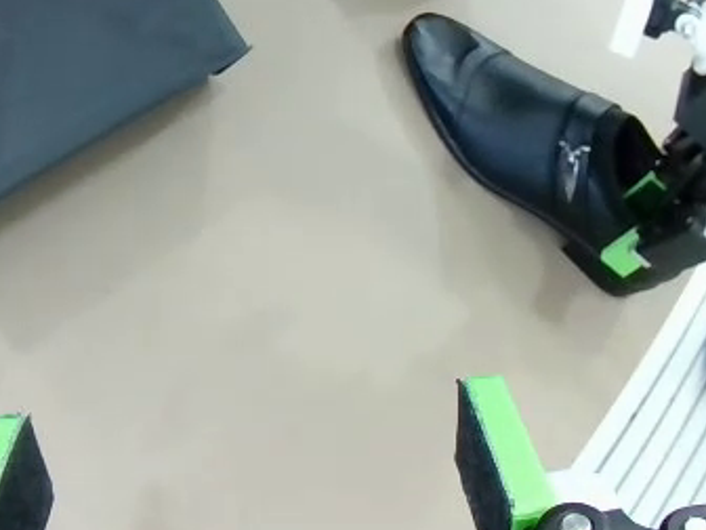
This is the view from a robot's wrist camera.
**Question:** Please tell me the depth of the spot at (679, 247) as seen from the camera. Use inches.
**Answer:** 17.3 inches.

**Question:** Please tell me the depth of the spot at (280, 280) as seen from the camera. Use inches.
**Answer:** 18.8 inches.

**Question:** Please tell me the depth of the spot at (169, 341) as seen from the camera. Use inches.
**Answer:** 17.2 inches.

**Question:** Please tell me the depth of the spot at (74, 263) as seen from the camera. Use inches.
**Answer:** 16.9 inches.

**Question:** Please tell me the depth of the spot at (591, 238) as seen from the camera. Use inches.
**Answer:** 20.6 inches.

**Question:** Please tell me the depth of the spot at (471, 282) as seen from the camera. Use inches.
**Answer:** 21.0 inches.

